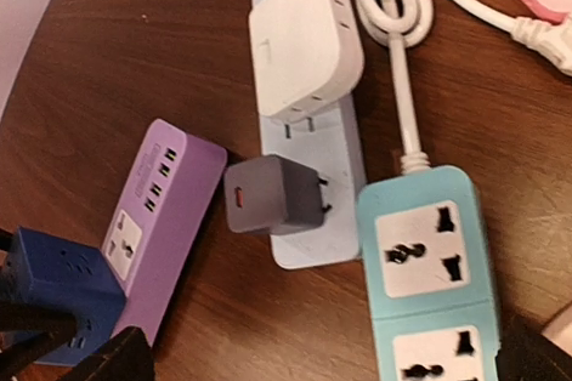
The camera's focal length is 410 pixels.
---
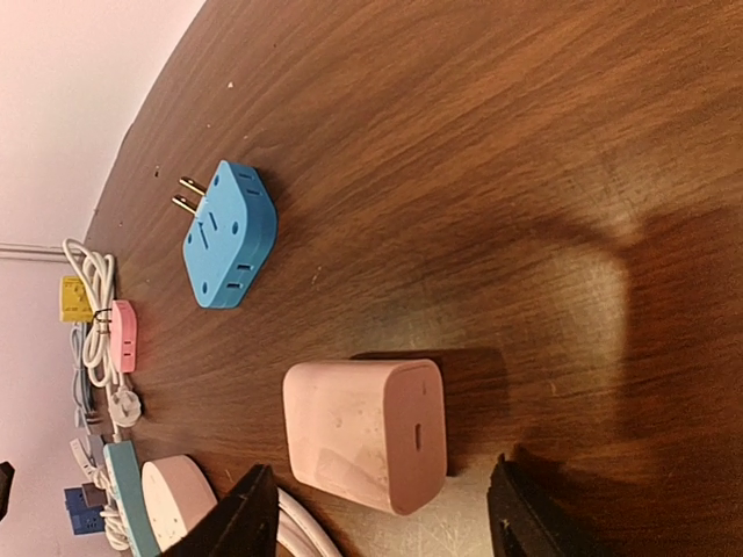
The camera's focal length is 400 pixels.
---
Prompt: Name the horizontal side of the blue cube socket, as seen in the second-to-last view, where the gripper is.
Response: right

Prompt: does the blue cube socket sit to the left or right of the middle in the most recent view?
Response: left

